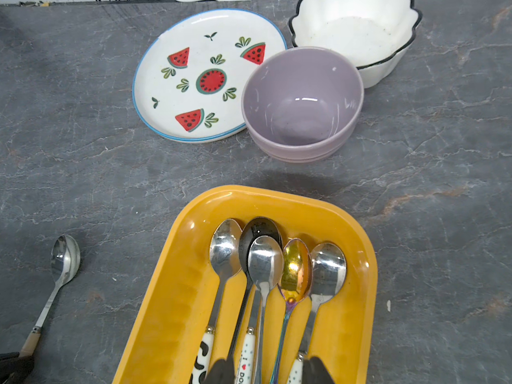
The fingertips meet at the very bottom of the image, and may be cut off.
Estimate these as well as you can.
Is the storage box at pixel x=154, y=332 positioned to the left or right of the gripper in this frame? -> left
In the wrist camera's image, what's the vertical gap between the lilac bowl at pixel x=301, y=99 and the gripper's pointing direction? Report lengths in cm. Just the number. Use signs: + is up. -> 6.0
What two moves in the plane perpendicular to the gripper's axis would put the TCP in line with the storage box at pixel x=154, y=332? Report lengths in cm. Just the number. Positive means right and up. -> -9.2, -8.9
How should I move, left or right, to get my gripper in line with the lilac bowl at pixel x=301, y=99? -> right
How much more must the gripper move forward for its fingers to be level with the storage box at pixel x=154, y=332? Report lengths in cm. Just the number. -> 9.5
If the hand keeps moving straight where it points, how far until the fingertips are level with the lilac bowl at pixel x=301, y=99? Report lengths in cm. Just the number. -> 25.9
